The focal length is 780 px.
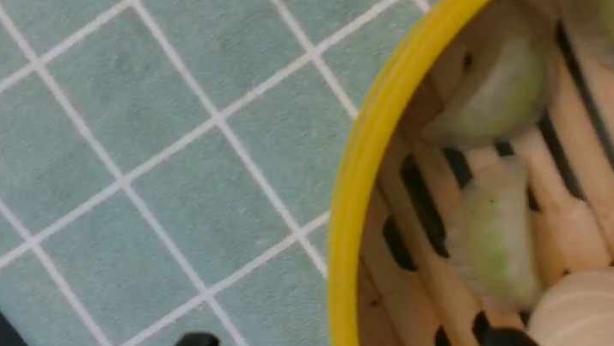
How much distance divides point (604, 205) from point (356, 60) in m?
0.090

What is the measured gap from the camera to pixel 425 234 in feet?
0.781

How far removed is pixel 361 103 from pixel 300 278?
6.3cm

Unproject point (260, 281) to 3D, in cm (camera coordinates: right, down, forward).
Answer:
(-1.6, 3.7, 26.6)

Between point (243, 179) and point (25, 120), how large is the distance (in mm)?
76

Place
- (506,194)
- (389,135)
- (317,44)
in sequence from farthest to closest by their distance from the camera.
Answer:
(317,44)
(506,194)
(389,135)

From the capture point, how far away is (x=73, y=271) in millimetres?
270

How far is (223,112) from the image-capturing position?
0.262 meters

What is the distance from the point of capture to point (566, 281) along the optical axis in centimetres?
22.0

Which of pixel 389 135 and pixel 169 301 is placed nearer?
pixel 389 135

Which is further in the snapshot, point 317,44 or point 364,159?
point 317,44

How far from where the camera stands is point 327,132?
260mm

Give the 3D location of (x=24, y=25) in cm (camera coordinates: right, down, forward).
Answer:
(-9.4, -4.9, 26.3)

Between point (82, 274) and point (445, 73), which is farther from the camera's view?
point (82, 274)

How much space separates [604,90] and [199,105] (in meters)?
0.128

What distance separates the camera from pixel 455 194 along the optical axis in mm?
236

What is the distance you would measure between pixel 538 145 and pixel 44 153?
6.34 inches

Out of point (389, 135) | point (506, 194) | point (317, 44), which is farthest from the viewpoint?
point (317, 44)

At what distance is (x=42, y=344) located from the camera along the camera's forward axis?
10.72 inches

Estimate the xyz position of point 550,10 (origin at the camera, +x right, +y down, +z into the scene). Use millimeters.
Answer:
(71, -48, 228)

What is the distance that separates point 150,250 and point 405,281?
8.9 cm

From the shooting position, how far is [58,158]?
266 mm

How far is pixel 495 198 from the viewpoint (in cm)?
22.3
